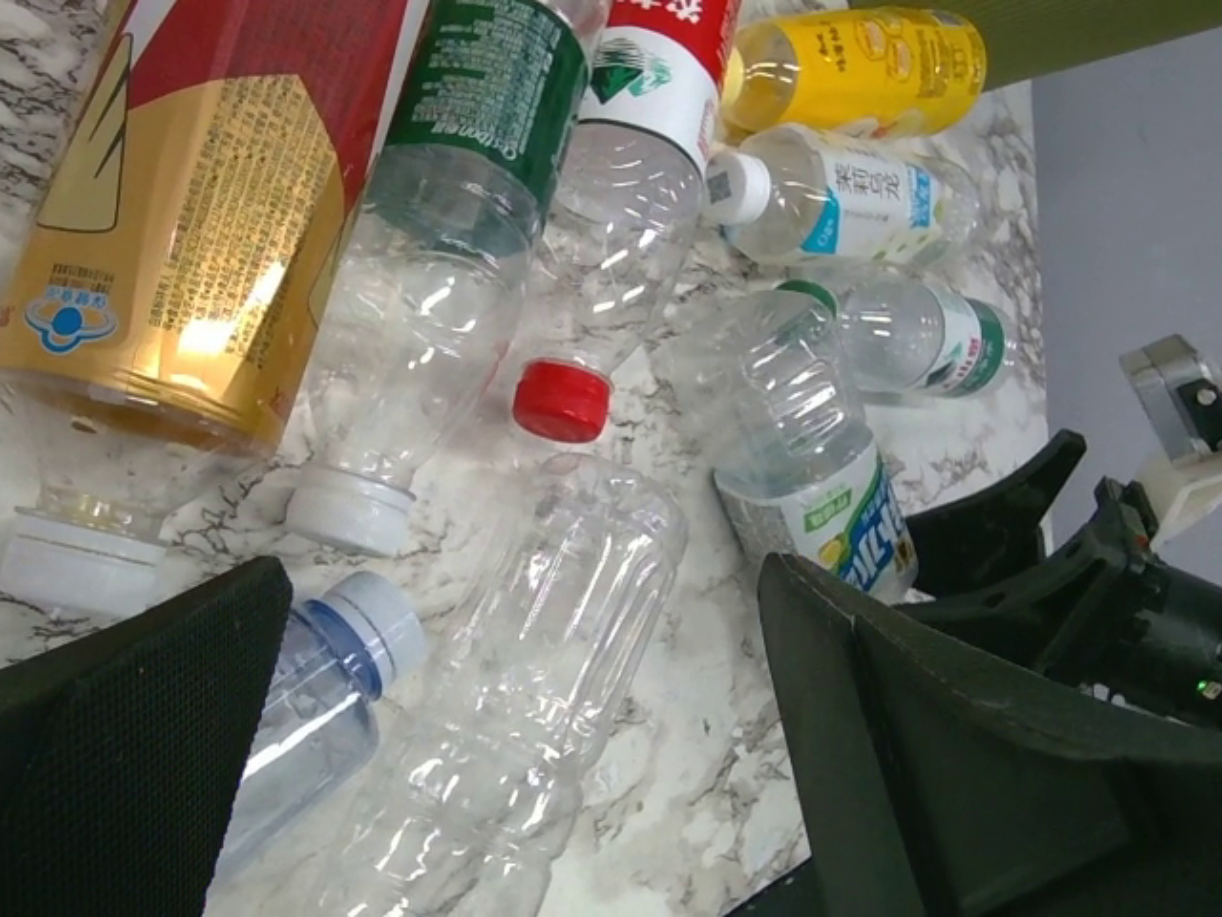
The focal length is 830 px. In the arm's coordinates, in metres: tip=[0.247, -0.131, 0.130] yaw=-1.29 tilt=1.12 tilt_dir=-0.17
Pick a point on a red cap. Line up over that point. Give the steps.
Red cap: pixel (562, 392)
Spot straight below the gripper: (244, 553)
Offset right in the picture ≈ 0.089 m
Offset up in the picture ≈ 0.052 m
Picture right, in the arm's axes = (cos(yaw), sin(yaw)) = (cos(-1.29), sin(-1.29)) = (0.277, -0.961)
Picture up, in the arm's axes = (-sin(yaw), cos(yaw)) = (0.961, 0.277)
Move = offset right × picture right + offset up × picture up = 0.089 × (0.277, -0.961) + 0.052 × (0.961, 0.277) = (0.075, -0.071) m
New position = tip + move = (0.247, -0.131) + (0.075, -0.071) = (0.322, -0.202) m
Length of the move = √(0.075² + (-0.071)²) = 0.103 m
Lined up before moving (within 0.02 m)? 0.103 ≥ 0.02, so no
